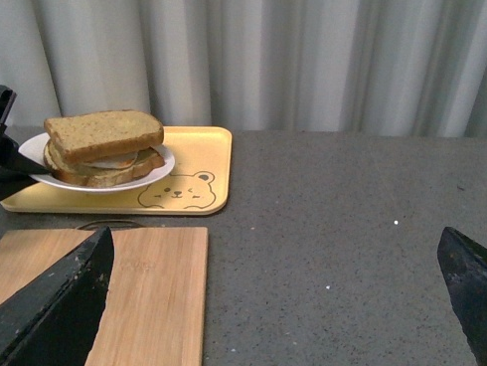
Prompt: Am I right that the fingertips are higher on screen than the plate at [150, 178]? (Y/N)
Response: N

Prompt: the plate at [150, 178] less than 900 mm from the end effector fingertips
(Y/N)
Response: Y

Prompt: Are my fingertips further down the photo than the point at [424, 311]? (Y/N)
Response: N

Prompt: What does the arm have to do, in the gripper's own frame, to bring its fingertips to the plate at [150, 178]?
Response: left 119 mm, down 221 mm and forward 348 mm

